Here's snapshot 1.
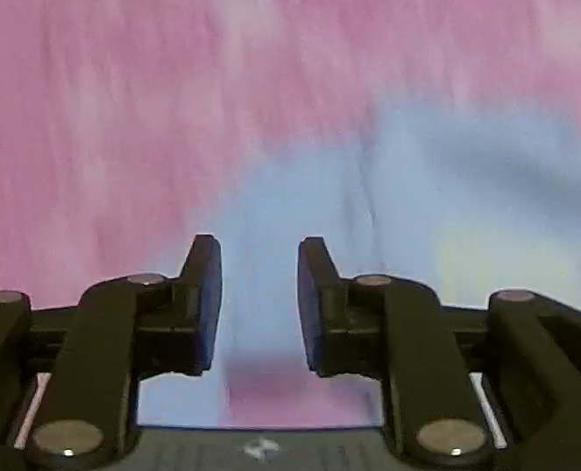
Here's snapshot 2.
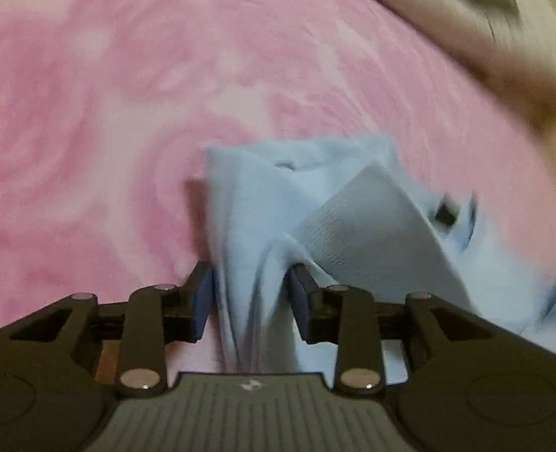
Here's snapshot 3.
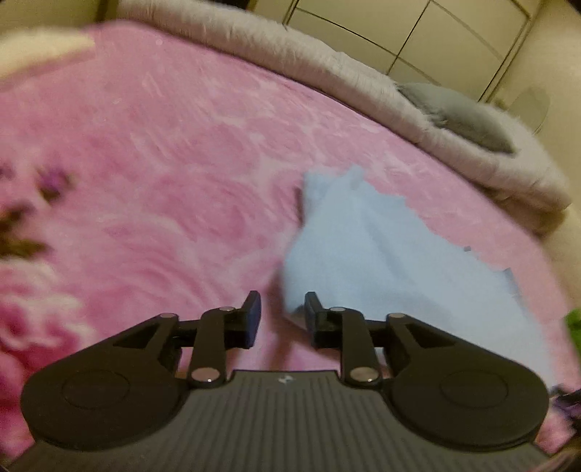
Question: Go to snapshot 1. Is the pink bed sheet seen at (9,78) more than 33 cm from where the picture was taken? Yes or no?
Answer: yes

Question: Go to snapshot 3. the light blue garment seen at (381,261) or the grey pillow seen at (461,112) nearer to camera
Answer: the light blue garment

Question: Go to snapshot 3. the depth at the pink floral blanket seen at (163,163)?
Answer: 25.2 cm

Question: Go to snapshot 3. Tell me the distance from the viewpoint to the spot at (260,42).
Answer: 58.4 cm

